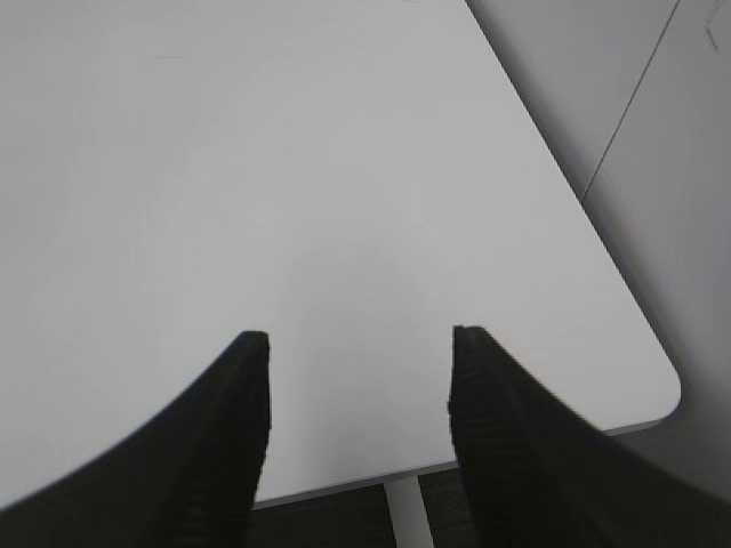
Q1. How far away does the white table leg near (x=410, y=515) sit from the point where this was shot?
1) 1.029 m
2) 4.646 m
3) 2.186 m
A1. 1

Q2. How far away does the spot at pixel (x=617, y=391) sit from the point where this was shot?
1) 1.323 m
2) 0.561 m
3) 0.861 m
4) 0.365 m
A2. 4

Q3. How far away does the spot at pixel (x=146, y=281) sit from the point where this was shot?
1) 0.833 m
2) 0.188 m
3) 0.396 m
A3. 3

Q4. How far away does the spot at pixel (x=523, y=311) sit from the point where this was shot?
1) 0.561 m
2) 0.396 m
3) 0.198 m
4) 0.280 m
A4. 2

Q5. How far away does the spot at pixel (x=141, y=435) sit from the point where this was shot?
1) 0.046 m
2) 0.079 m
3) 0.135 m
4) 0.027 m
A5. 2

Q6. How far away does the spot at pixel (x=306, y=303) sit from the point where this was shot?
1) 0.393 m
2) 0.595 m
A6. 1

